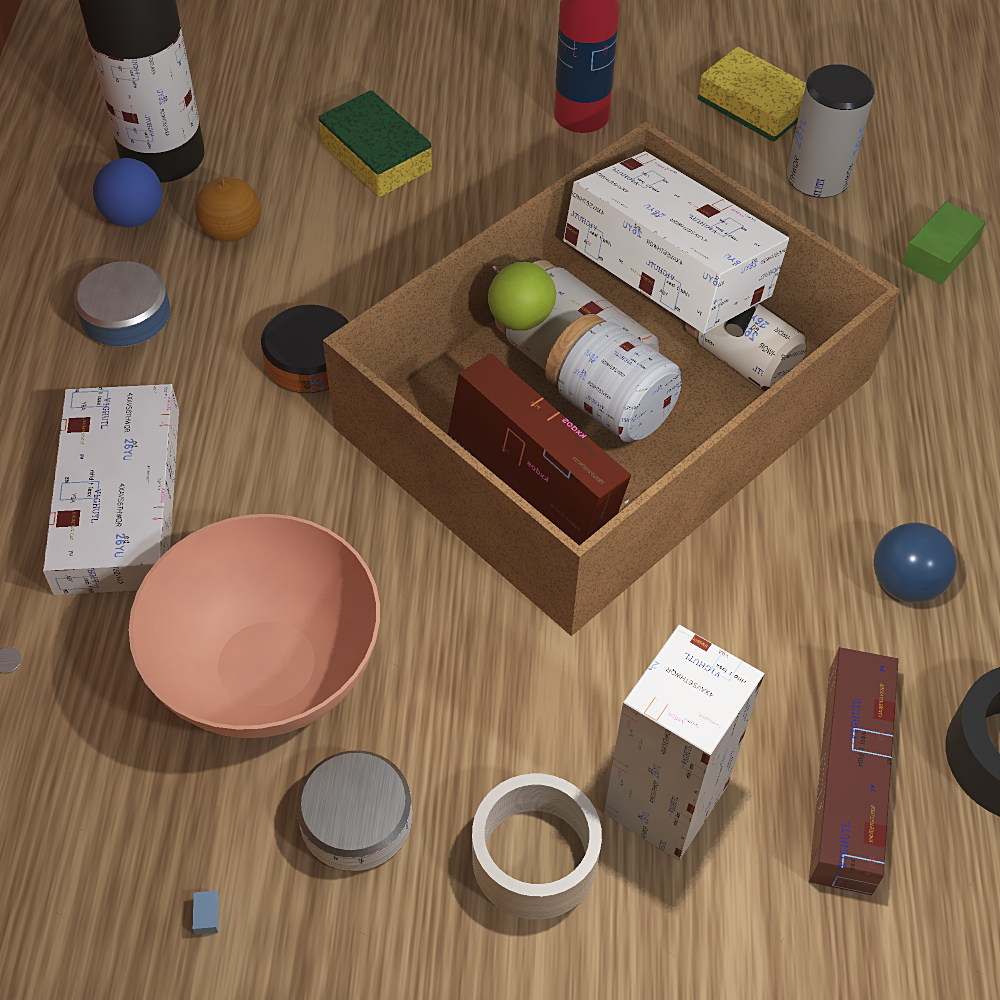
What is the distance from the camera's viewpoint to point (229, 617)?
3.975 feet

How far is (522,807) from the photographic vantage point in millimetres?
1118

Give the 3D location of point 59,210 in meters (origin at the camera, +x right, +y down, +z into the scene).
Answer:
(-0.446, -0.293, 1.493)

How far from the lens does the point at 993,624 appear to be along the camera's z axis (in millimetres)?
1226

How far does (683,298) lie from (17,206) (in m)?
0.695

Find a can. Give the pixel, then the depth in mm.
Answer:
(122,304), 1374 mm

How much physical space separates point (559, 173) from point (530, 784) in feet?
2.326

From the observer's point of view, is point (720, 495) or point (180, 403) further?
point (180, 403)

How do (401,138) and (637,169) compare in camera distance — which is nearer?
(637,169)

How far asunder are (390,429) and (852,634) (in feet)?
1.378

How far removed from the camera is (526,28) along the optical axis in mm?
1671

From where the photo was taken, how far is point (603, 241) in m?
1.318

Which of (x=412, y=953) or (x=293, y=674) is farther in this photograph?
(x=293, y=674)

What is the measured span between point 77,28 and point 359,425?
69.3cm

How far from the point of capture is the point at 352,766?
1.107 meters

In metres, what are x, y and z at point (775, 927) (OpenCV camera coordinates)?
(0.201, 0.312, 1.076)

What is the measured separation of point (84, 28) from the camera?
1.661m

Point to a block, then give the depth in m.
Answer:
(205, 912), 1.065 m

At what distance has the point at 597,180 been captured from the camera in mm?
1320
